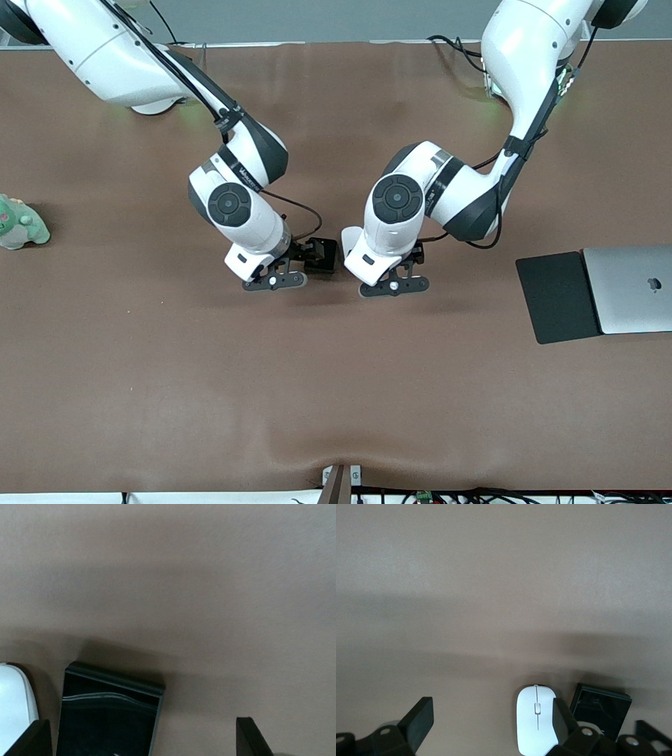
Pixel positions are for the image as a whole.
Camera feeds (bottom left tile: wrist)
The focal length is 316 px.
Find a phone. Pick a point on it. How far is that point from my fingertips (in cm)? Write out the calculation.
Where the fingertips would meet: at (144, 724), depth: about 16.4 cm
Phone: at (111, 736), depth: about 21.9 cm
Forward = object depth - fingertip depth = 21.9 - 16.4 = 5.5 cm
Right of the fingertips: about -2.6 cm
Down from the fingertips: about 2.9 cm
Total distance = sqrt(forward^2 + right^2 + down^2) = sqrt(5.5^2 + (-2.6)^2 + 2.9^2) = 6.7 cm
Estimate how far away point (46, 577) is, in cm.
22.8
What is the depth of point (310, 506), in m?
0.19
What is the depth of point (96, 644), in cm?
23.0
